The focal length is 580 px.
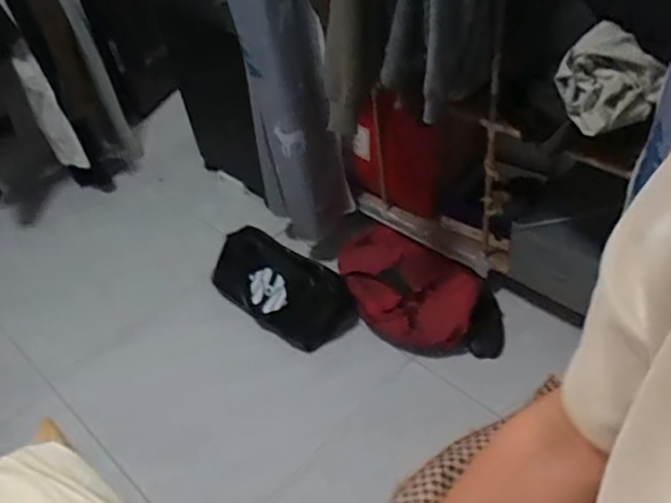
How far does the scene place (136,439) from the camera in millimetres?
1725

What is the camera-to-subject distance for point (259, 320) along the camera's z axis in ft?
6.28

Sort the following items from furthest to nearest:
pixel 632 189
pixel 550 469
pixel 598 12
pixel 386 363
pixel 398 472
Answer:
pixel 386 363, pixel 398 472, pixel 598 12, pixel 632 189, pixel 550 469

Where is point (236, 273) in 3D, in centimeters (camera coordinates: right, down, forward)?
(-32.0, 7.2, 187.8)

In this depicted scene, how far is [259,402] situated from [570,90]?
124.4cm

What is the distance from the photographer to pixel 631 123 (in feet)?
3.93

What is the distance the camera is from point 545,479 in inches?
16.70

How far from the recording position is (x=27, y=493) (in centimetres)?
107.4

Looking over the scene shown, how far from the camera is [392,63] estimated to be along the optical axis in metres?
1.31

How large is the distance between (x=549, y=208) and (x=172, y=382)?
130.5 centimetres

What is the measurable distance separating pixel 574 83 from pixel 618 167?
0.20 meters

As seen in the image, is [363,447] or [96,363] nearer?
[363,447]

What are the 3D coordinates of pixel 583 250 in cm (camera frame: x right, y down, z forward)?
(70.4, -0.3, 165.3)

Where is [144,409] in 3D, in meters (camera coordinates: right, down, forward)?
(-0.602, 0.498, 1.837)

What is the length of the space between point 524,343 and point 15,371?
5.172 feet

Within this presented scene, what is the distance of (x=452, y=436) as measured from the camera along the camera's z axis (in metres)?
1.64

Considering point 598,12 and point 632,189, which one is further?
point 598,12

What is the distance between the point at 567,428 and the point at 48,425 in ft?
3.58

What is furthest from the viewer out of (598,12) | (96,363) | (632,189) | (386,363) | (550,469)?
(96,363)

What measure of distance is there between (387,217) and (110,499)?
135.9 cm

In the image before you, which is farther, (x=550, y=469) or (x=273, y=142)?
(x=273, y=142)

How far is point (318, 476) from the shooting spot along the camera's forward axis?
1.58 meters

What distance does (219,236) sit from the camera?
258.8 centimetres
